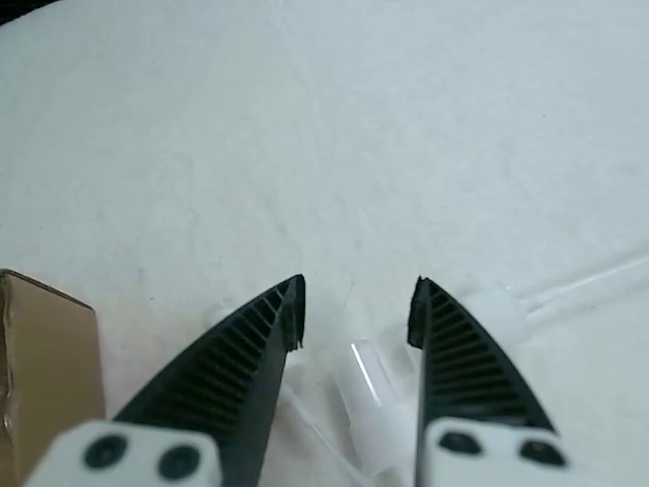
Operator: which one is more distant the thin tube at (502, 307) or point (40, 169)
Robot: It's point (40, 169).
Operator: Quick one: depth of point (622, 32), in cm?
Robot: It's 24.6 cm away.
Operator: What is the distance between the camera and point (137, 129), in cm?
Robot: Maybe 26.7 cm.
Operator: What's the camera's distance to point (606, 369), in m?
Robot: 0.171 m, roughly.
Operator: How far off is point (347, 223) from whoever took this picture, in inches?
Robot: Close to 8.5 in.
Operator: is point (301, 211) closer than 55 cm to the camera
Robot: yes
